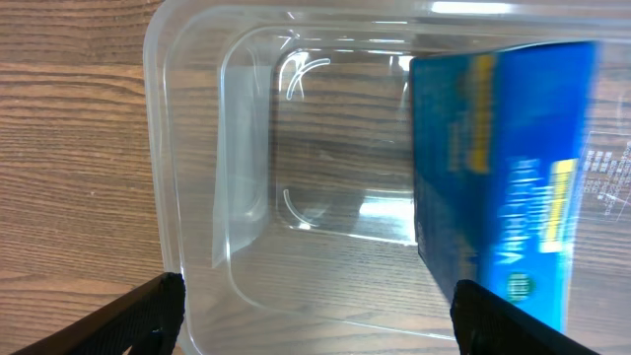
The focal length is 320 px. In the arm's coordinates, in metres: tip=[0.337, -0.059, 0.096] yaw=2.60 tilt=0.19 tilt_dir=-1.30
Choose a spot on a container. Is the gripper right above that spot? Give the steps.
Container: pixel (277, 74)
Where the gripper would land: (338, 179)
Gap right in the image ~ -0.036 m
Gap up in the image ~ 0.059 m
Image right, in the arm's axes = (cos(yaw), sin(yaw)) = (cos(2.60), sin(2.60)) = (-0.857, 0.516)
Image up, in the arm's axes = (-sin(yaw), cos(yaw)) = (-0.516, -0.857)
Move = gap right * image right + gap up * image up = -0.036 * (-0.857, 0.516) + 0.059 * (-0.516, -0.857) = (0.000, -0.069) m
Target = tip + move = (0.337, -0.059) + (0.000, -0.069) = (0.337, -0.128) m
Distance to move = sqrt(0.000**2 + (-0.069)**2) = 0.069 m
Lined up (within 0.02 m)? 0.069 >= 0.02, so no
